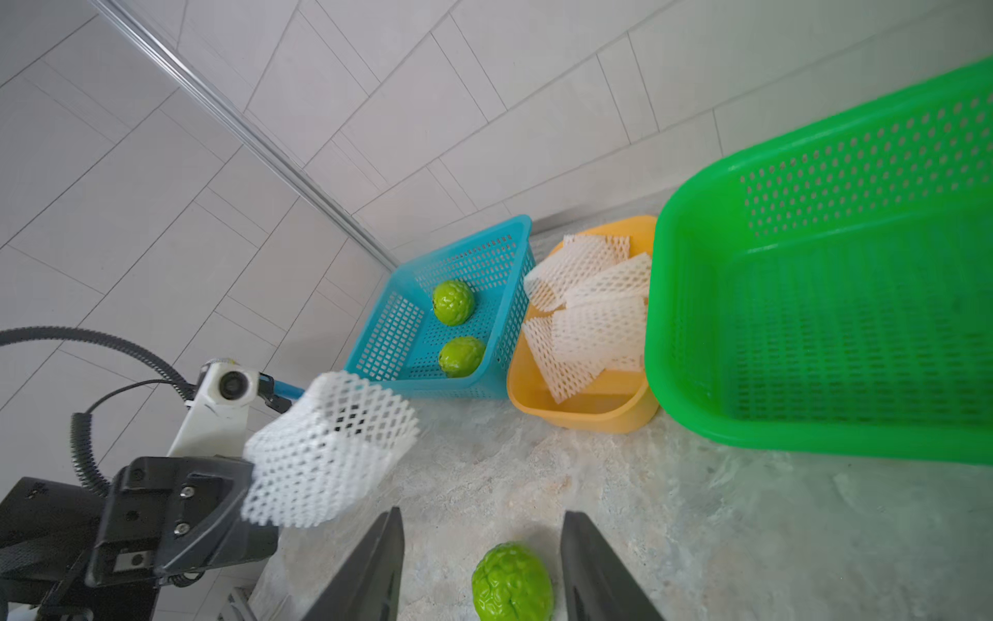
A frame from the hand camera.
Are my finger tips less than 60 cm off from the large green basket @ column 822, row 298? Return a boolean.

true

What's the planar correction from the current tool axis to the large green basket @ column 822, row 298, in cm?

right 30.1 cm, down 2.7 cm

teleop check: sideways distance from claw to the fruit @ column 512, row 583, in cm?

right 2.6 cm

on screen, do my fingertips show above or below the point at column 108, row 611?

above

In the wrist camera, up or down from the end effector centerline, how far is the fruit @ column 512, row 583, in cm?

down 23.9 cm

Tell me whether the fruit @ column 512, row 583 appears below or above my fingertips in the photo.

below

